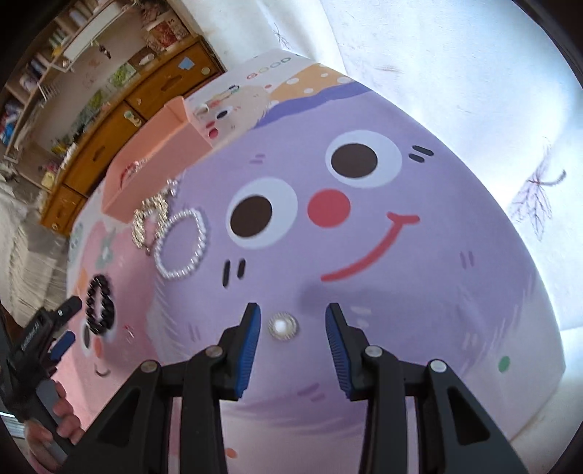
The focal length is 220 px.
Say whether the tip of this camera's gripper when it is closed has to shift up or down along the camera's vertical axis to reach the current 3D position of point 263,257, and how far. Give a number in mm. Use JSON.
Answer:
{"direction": "up", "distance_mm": 32}

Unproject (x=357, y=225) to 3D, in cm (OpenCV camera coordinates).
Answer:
(4.7, -1.9, 15.8)

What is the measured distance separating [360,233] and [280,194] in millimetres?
76

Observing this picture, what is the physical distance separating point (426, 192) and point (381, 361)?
13.7 centimetres

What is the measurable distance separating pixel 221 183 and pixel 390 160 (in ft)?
0.533

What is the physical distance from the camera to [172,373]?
6.8 cm

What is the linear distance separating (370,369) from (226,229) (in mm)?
162

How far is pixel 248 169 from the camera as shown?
0.677 ft

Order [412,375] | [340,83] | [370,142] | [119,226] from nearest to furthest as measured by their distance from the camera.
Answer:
[412,375] < [370,142] < [340,83] < [119,226]

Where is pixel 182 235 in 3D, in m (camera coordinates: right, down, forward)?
(-0.113, -0.016, 0.208)

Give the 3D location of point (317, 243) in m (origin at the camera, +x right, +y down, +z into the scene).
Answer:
(0.018, -0.006, 0.163)

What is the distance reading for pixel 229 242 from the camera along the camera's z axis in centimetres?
18.6

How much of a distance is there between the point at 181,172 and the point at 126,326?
0.201 metres

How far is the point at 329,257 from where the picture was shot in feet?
0.515

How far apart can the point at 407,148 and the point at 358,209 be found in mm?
78

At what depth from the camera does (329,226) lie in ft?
0.537

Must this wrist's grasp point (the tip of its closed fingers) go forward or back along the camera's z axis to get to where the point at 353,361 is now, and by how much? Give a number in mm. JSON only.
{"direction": "back", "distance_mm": 56}

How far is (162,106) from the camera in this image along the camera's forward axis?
603mm

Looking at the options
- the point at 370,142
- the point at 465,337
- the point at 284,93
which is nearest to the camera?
the point at 465,337

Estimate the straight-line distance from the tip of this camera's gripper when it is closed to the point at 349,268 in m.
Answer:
0.050

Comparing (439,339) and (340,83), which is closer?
(439,339)

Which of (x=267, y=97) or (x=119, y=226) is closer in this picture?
(x=267, y=97)

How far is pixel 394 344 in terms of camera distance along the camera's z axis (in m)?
0.126

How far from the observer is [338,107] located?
0.658 ft

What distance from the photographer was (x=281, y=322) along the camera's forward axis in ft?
0.479

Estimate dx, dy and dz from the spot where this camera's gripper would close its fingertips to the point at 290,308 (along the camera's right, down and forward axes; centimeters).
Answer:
(-0.3, 0.4, 2.5)

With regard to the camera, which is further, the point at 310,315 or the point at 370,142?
the point at 370,142
